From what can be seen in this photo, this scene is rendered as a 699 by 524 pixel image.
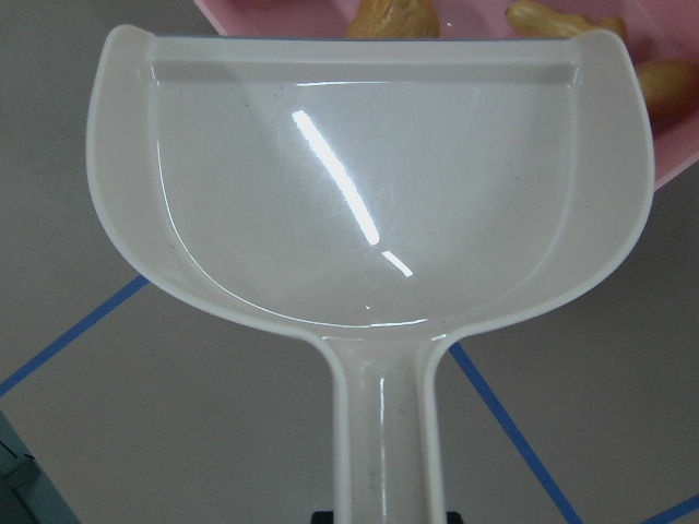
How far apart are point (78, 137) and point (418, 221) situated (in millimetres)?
346

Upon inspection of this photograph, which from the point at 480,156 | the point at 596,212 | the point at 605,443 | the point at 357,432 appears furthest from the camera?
the point at 605,443

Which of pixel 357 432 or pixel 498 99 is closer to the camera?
pixel 357 432

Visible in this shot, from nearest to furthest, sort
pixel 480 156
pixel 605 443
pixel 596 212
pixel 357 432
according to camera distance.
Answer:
1. pixel 357 432
2. pixel 596 212
3. pixel 480 156
4. pixel 605 443

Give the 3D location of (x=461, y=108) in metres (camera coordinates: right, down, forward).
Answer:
(0.050, -0.070, 0.228)

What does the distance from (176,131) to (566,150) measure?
0.562ft

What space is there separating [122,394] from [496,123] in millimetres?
396

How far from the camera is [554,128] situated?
22.6 cm

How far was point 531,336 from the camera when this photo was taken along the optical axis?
15.47 inches

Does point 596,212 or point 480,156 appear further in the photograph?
point 480,156

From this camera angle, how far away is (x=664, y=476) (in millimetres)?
387

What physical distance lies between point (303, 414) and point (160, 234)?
0.270m

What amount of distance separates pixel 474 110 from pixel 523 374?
9.57 inches

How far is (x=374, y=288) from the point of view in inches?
8.23

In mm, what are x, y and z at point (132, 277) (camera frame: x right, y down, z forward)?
(-188, 11, 440)

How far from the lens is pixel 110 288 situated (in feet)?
1.456

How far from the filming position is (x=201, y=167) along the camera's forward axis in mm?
221

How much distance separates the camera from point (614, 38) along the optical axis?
218mm

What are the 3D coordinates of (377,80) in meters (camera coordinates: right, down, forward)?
(0.012, -0.082, 0.226)

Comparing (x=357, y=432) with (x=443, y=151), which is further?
(x=443, y=151)

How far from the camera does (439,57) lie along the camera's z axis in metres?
0.226

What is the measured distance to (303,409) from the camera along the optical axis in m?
0.431

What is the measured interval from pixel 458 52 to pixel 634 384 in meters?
0.295
